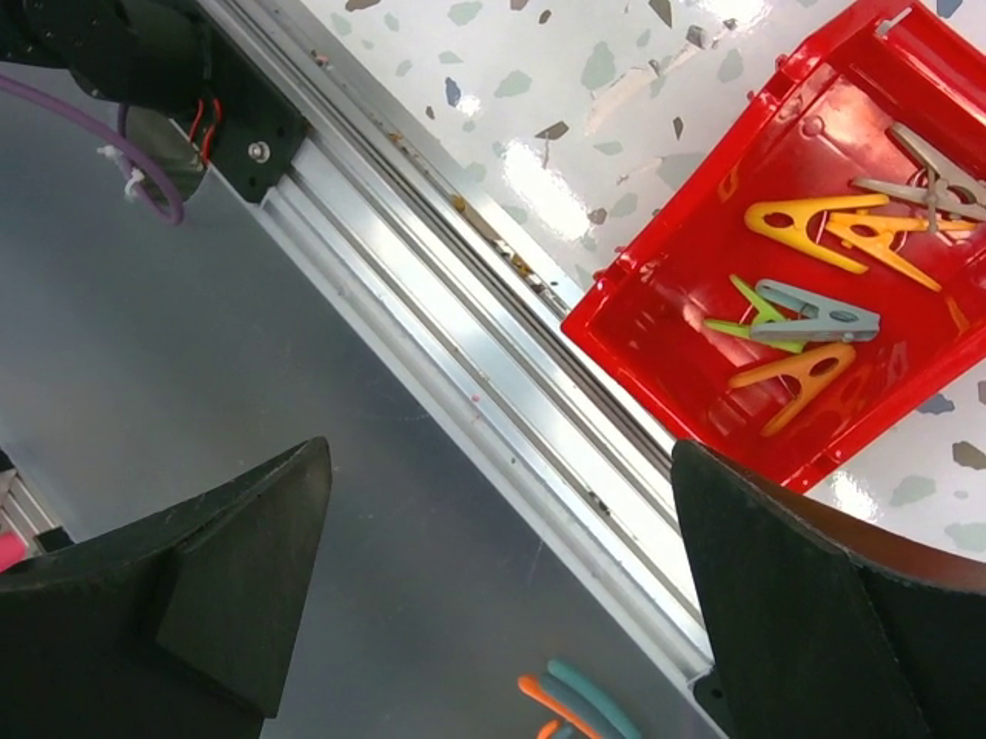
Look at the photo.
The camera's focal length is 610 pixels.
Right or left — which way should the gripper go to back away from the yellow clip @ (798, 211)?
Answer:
left
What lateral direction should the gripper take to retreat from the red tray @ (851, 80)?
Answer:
left
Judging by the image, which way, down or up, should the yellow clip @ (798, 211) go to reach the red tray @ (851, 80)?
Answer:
up
